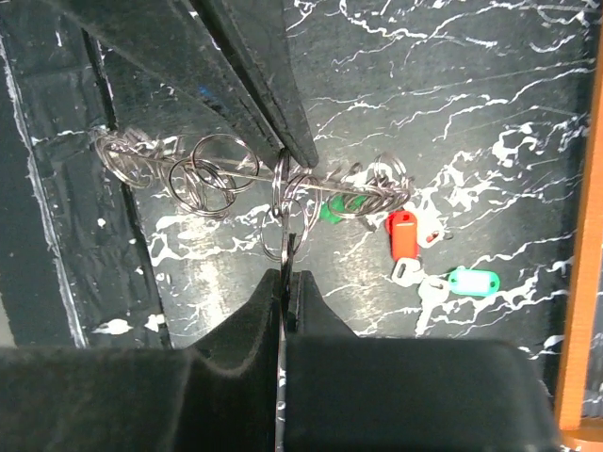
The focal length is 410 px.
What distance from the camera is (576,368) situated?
0.347 metres

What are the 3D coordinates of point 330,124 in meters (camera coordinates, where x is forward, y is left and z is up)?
(0.344, -0.024, 0.085)

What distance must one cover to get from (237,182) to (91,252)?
136mm

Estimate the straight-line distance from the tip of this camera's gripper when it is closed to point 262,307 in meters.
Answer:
0.047

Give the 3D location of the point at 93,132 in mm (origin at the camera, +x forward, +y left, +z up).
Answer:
(338, 170, 77)

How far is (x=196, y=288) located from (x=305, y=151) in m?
0.256

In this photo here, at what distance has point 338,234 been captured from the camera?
0.351 metres

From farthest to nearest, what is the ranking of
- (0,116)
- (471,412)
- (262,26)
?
(0,116), (262,26), (471,412)

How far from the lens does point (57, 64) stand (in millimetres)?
333

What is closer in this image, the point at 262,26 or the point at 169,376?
the point at 169,376

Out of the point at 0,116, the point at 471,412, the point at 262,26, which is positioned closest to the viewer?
the point at 471,412

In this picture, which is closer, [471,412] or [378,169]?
[471,412]

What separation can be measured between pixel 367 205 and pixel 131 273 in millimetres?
209

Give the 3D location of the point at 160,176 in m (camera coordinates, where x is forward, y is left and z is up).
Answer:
(0.341, 0.116, 0.041)

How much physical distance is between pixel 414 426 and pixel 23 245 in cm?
39.2

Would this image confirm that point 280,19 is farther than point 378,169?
No

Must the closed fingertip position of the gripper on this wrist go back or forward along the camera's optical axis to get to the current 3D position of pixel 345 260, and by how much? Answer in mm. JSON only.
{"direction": "forward", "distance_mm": 204}

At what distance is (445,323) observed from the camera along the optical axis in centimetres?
36.1

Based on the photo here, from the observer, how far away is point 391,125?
0.346 m

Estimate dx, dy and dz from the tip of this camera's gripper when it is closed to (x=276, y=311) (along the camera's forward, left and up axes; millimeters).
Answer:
(-46, 2, -2)

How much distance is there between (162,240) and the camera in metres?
0.345

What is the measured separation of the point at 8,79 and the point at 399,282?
36.2cm

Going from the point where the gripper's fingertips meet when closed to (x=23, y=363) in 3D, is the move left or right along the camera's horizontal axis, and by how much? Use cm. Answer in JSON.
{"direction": "left", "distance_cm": 1.8}

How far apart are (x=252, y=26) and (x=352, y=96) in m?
0.271

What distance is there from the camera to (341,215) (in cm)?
35.0

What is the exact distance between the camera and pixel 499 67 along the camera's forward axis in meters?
0.347

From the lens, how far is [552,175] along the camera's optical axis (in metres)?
0.355
